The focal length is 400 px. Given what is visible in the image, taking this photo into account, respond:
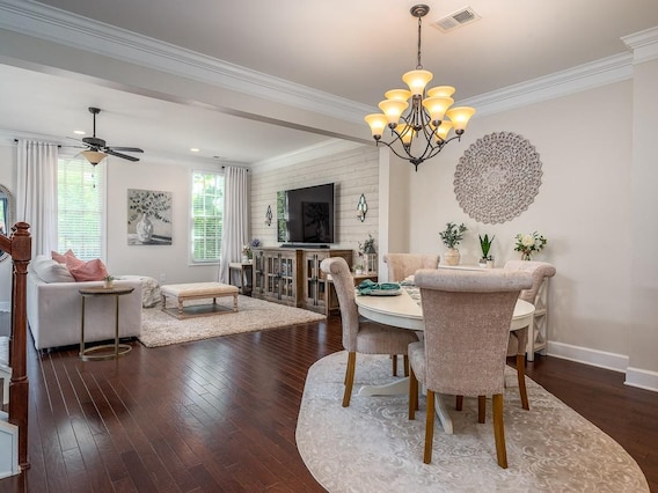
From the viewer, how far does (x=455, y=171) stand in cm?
473

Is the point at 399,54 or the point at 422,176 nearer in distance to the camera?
the point at 399,54

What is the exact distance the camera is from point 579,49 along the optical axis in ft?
10.8

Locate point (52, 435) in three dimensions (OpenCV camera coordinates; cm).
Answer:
(-158, 108, 228)

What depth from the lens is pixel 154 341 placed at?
13.8 feet

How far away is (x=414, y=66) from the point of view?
3.64 metres

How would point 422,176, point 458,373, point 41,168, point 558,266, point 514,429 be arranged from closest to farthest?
point 458,373, point 514,429, point 558,266, point 422,176, point 41,168

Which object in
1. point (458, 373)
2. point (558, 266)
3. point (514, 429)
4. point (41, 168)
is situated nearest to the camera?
point (458, 373)

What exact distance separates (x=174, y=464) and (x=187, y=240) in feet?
20.7

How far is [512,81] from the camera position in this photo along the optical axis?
3.99m

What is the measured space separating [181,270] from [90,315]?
12.4ft

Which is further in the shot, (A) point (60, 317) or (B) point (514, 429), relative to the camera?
(A) point (60, 317)

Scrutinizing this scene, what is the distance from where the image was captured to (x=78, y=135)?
621 centimetres

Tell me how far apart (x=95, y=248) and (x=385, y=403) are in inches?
242

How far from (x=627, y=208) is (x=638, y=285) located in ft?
2.33

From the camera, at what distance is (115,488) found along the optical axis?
5.93ft

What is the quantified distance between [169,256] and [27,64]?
506 centimetres

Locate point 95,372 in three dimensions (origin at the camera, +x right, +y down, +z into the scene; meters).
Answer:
(-1.96, 1.06, 3.35)

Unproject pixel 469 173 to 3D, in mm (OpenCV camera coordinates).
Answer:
(1633, -853, 4566)

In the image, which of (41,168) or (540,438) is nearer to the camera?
(540,438)

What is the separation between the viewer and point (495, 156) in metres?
4.36

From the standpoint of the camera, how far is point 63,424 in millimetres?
2424

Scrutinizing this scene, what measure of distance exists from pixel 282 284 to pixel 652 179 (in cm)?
500
